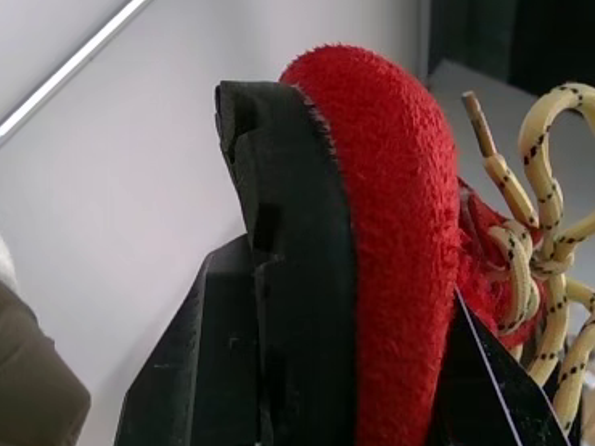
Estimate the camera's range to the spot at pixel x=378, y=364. ~2.4 inches
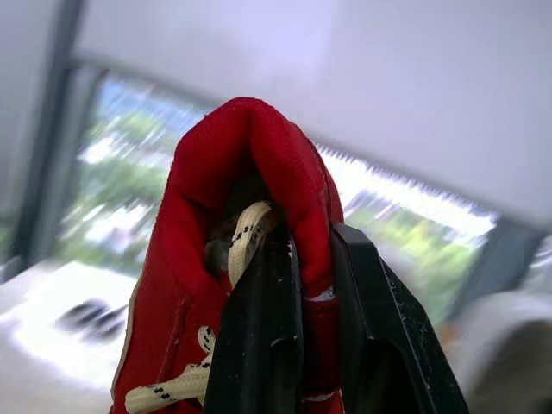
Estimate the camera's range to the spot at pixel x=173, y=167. ~3.9 inches
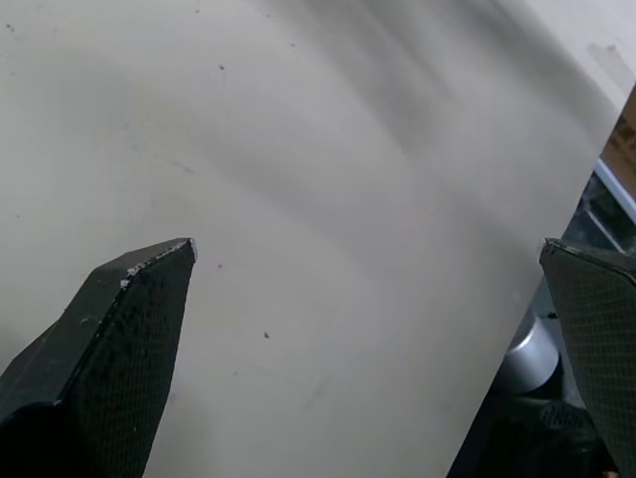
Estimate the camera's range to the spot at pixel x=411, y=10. ~9.5 inches
